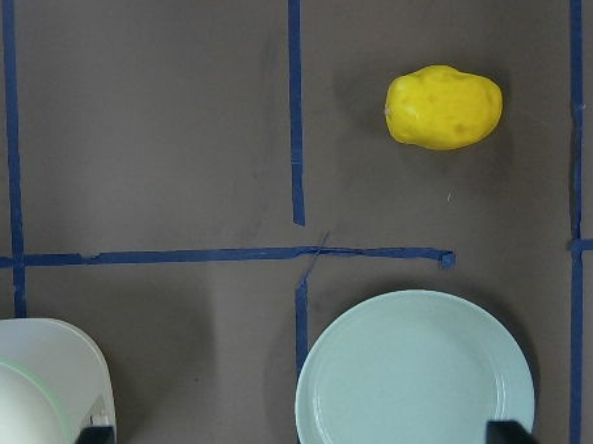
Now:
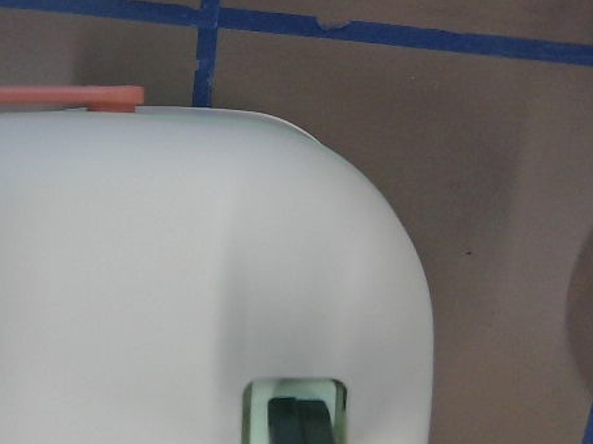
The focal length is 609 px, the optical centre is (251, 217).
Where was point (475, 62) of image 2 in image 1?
[175, 266]
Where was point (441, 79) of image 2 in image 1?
[158, 278]
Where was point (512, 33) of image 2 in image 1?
[193, 247]
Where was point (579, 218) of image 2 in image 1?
[258, 348]
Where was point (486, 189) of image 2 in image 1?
[198, 338]
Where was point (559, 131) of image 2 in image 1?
[233, 298]
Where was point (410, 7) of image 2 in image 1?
[132, 241]
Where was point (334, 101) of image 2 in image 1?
[98, 299]
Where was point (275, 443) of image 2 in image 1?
on the gripper
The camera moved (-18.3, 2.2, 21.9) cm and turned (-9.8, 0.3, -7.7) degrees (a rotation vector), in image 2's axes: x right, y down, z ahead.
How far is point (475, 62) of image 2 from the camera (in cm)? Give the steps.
Same point in image 1: (175, 266)
Lens distortion: small
Corrected for the turn = (175, 266) rotated by (9.8, -0.3, 7.7) degrees = (173, 151)
Disparity in x = 173 - 475 = -302 px
Pixels from centre = 173 - 251 = -78 px
Depth = (focal length × move right - pixels from centre × move ahead) / disparity = (609 × (-18.3) - (-78) × 21.9) / (-302) = (-11144.7 - (-1708.2)) / (-302) = -9436.5 / (-302) = 31.2 cm
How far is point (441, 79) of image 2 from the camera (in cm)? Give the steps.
Same point in image 1: (158, 278)
Lens distortion: small
Corrected for the turn = (158, 278) rotated by (9.8, -0.3, 7.7) degrees = (154, 161)
Disparity in x = 154 - 441 = -287 px
Pixels from centre = 154 - 251 = -97 px
Depth = (focal length × move right - pixels from centre × move ahead) / disparity = (609 × (-18.3) - (-97) × 21.9) / (-287) = (-11144.7 - (-2124.3)) / (-287) = -9020.4 / (-287) = 31.4 cm
